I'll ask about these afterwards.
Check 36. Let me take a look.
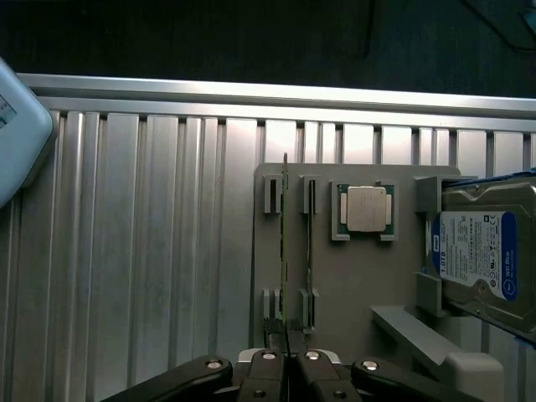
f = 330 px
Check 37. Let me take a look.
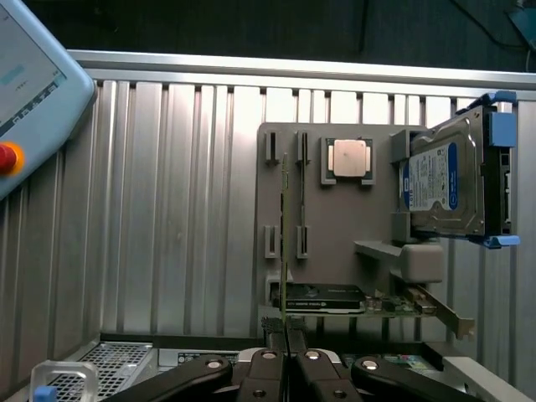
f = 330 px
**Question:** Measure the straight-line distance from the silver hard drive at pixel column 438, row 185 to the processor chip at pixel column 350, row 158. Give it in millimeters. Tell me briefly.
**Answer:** Straight line: 105mm.

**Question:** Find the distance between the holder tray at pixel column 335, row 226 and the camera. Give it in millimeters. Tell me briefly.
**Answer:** 392mm or so.

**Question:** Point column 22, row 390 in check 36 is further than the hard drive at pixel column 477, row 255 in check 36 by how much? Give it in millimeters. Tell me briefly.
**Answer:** 72mm.

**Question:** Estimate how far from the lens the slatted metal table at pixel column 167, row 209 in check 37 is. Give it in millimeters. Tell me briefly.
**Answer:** Approximately 394mm.

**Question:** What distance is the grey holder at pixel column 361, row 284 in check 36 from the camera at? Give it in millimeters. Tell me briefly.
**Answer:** I'd say 325mm.

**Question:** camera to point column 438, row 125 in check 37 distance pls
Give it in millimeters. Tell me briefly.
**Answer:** Looks like 311mm.

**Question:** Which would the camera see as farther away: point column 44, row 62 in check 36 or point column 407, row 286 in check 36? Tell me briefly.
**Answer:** Probably point column 44, row 62 in check 36.

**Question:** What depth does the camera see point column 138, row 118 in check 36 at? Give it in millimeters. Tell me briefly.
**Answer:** Roughly 331mm.

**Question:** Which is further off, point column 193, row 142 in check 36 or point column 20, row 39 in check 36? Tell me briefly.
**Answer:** Point column 20, row 39 in check 36 lies farther out.

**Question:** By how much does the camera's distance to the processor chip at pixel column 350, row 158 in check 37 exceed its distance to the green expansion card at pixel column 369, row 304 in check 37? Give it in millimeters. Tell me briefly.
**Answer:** The gap is 56mm.

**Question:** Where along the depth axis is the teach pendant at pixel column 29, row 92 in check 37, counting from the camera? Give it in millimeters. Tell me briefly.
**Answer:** I'd say 359mm.

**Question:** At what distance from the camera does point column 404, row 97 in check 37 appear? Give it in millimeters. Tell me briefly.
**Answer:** It's about 409mm away.

